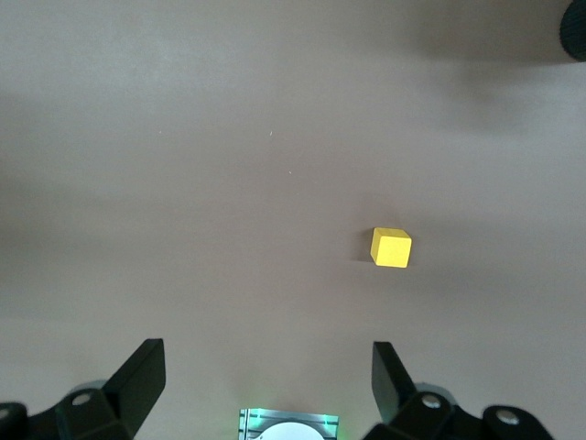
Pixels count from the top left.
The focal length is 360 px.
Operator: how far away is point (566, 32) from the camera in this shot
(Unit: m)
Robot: roughly 0.500 m
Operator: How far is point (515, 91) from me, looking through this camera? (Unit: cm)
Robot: roughly 53.4 cm
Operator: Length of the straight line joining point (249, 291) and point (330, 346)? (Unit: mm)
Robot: roughly 183 mm
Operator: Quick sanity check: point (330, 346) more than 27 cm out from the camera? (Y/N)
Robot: Y
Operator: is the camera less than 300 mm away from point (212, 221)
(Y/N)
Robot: N
